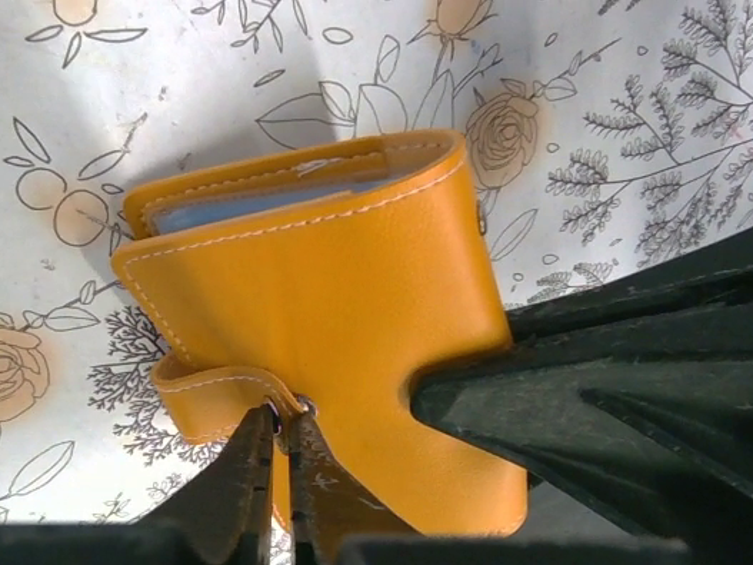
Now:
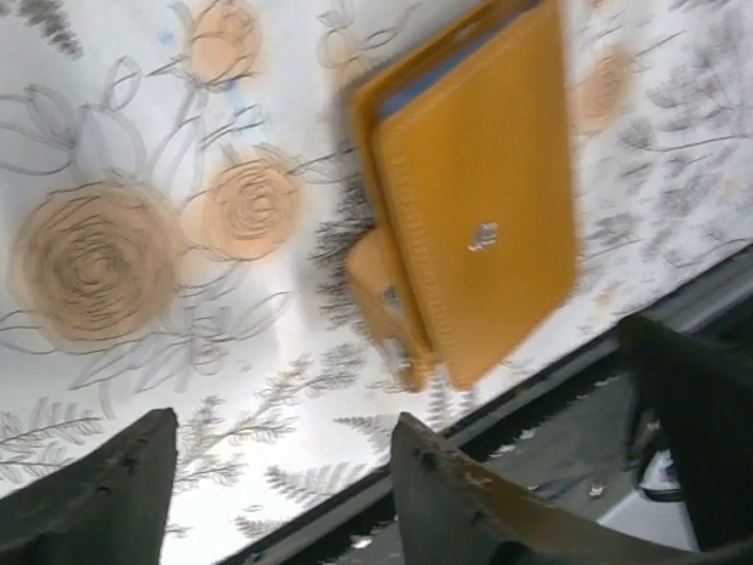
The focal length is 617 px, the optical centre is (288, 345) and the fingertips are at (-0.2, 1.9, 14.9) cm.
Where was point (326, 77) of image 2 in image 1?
[40, 221]
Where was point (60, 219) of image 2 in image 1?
out of view
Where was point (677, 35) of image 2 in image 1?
[622, 38]
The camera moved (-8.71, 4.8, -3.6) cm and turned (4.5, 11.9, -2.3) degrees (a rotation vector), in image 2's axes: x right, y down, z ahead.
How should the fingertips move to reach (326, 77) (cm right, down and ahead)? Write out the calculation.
Same point in image 1: (40, 221)
Lens distortion: small
With the camera's turn undone = (40, 221) rotated by (-4.5, -11.9, 2.3) degrees = (-115, 246)
Disparity in x = -115 - 326 = -441 px
Pixels from centre = -115 - 288 = -403 px
Depth = (focal length * move right - pixels from centre * move ahead) / disparity = (617 * (-8.71) - (-403) * (-3.6)) / (-441) = (-5374.07 - 1450.8) / (-441) = -6824.87 / (-441) = 15.5 cm
Right of the camera = (x - centre x) * depth / focal length = (326 - 288) * 15.5 / 617 = 1.0 cm
Down from the camera = (y - centre y) * depth / focal length = (77 - 345) * 15.5 / 617 = -6.7 cm
From the fingertips = (right, down, depth) - fingertips = (1.0, -6.7, 15.5) - (-0.2, 1.9, 14.9) = (1.2, -8.6, 0.6) cm
Between the fingers? no
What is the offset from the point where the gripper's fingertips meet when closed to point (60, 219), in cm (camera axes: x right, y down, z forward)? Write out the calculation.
Same point in image 1: out of view, so can't triangulate
Estimated depth ≈ 13.2 cm
Right of the camera = (x - centre x) * depth / focal length = (60 - 288) * 13.2 / 617 = -4.9 cm
Down from the camera = (y - centre y) * depth / focal length = (219 - 345) * 13.2 / 617 = -2.7 cm
From the fingertips = (right, down, depth) - fingertips = (-4.9, -2.7, 13.2) - (-0.2, 1.9, 14.9) = (-4.7, -4.6, -1.7) cm
Between the fingers? no
